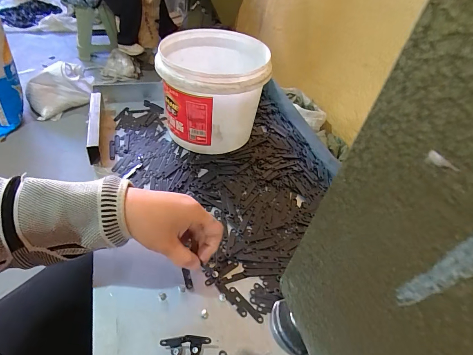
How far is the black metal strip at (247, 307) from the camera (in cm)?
36.2
